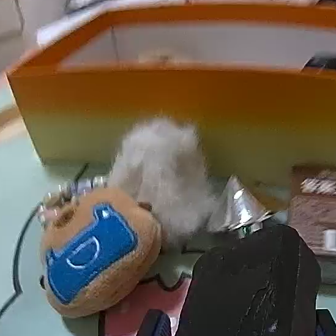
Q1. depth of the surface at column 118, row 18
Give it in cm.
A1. The depth is 29.5 cm.

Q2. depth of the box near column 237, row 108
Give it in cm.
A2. The depth is 17.2 cm.

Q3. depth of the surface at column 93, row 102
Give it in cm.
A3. The depth is 20.4 cm.

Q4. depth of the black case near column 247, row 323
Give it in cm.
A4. The depth is 9.3 cm.

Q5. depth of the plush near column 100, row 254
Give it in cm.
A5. The depth is 13.7 cm.

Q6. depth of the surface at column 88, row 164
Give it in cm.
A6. The depth is 23.8 cm.

